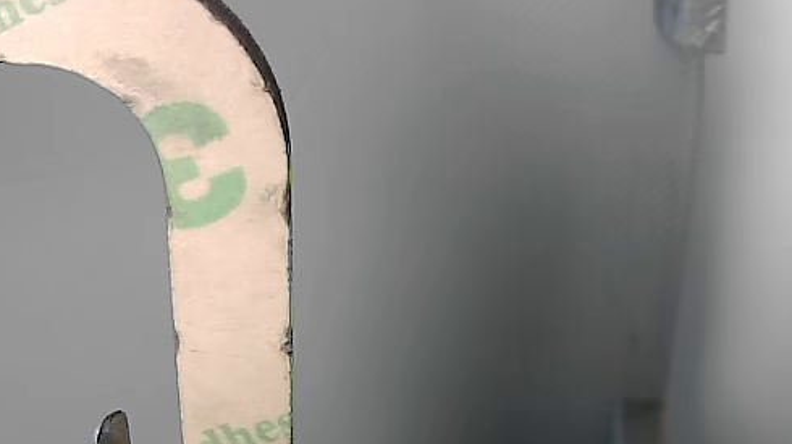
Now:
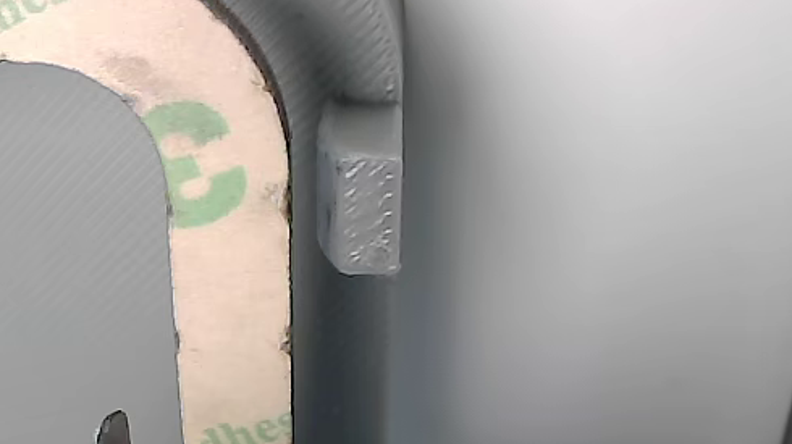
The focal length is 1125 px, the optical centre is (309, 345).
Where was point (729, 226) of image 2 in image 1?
out of view
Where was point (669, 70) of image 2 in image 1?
out of view
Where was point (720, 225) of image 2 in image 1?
out of view
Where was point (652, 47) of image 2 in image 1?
out of view
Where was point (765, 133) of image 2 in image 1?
out of view
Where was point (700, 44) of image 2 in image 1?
out of view
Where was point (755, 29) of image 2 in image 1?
out of view
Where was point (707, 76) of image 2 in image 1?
out of view
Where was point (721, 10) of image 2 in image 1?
out of view
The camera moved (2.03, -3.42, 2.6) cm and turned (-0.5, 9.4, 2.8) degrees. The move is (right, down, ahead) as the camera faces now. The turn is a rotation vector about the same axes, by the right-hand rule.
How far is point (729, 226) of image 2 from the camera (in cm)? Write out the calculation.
Same point in image 1: out of view, so can't triangulate
Depth ~ 17.6 cm
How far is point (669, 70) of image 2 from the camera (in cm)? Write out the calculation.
Same point in image 1: out of view, so can't triangulate
Depth ~ 16.4 cm
